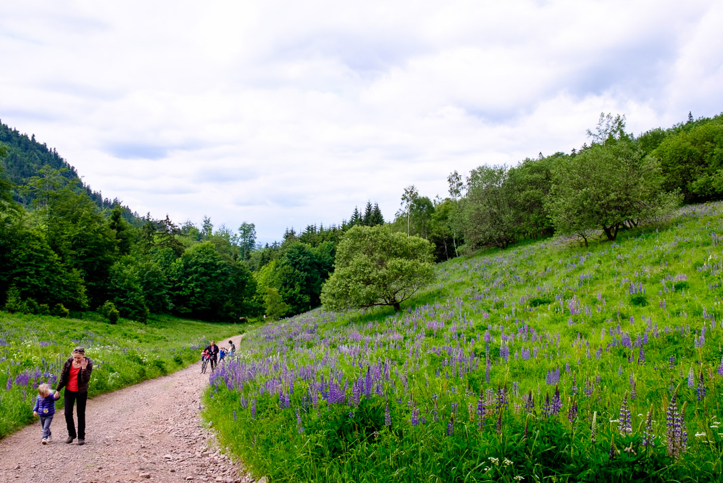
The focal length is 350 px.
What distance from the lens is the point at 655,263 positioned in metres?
13.3

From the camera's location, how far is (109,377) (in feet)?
45.6

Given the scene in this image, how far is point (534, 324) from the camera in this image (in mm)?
10689

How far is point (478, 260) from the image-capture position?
33.9 meters

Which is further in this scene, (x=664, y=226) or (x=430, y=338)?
(x=664, y=226)

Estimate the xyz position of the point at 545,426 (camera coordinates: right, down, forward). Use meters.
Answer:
(1.98, 1.99, 3.68)

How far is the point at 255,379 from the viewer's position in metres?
9.35

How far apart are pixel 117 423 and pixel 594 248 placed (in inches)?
888

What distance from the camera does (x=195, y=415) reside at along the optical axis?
32.2 ft

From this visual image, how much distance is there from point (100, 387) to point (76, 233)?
4636cm

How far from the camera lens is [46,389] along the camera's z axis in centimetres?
803

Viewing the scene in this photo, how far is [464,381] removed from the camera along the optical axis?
6993mm

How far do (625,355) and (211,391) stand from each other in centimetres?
1099

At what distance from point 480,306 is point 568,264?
236 inches

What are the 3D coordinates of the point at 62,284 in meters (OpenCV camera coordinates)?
(-32.32, 4.69, 37.66)

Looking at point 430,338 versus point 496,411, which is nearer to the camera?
point 496,411

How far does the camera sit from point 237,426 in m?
7.26

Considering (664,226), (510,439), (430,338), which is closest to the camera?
(510,439)

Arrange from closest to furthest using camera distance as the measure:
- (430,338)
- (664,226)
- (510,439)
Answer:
(510,439) → (430,338) → (664,226)

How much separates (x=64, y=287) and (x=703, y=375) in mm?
50163

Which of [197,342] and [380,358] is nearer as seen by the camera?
[380,358]

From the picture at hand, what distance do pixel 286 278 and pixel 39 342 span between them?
2237 inches

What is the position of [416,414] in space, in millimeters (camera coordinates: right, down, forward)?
(827, 2577, 5122)
